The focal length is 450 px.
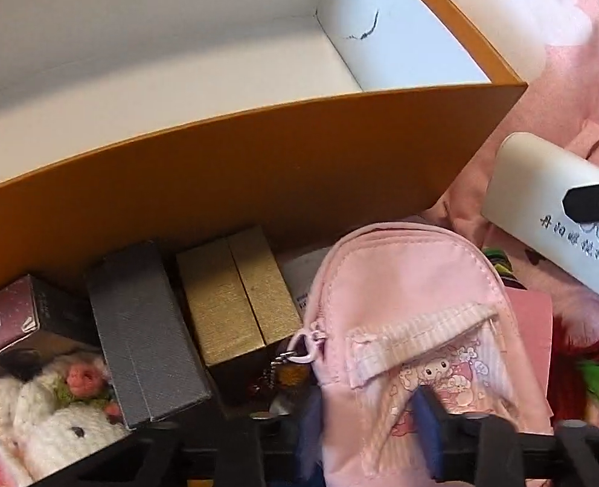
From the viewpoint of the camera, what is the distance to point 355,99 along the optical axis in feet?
0.545

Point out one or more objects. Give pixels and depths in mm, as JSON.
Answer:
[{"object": "pink pouch", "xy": [418, 334], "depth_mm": 153}, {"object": "orange box", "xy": [201, 171], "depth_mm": 167}]

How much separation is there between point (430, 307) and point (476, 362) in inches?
1.12

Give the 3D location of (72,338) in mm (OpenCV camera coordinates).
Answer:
(-100, 38, 174)

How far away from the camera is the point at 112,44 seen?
313 millimetres

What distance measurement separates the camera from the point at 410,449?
0.446 feet

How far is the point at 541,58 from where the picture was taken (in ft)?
0.898

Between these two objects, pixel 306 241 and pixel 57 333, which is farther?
pixel 306 241

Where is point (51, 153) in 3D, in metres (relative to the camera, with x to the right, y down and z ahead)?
(-0.171, -0.064, 0.271)

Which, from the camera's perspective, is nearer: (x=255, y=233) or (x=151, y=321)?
(x=151, y=321)

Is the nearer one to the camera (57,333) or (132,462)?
(132,462)

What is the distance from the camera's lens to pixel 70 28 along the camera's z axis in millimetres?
281

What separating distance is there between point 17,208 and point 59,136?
170 millimetres

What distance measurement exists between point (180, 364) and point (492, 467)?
11.4cm

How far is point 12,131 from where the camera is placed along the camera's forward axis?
0.273 meters

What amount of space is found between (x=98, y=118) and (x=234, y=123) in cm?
19.0

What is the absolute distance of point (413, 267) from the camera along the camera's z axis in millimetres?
180

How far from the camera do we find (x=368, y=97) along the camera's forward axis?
0.168m
